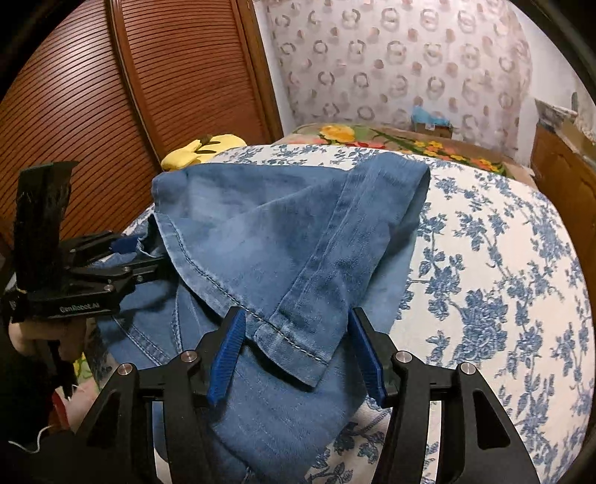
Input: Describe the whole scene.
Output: Black gripper jaws with blue tips reach toward a piece of blue denim lying on a white cloth with a blue floral print, and another black gripper is held by a hand at the left. Behind them are a brown slatted wooden panel, a patterned pale curtain, and some yellow and flowered fabric.
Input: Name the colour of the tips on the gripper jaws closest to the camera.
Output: Blue
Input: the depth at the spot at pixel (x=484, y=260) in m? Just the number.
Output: 0.180
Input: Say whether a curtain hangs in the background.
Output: Yes, a curtain hangs there.
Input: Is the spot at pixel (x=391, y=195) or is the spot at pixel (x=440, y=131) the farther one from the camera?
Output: spot at pixel (x=440, y=131)
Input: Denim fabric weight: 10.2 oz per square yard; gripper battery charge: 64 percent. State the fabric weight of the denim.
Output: The denim's fabric weight is 10.2 oz per square yard.
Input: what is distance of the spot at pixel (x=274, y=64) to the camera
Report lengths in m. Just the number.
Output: 1.581
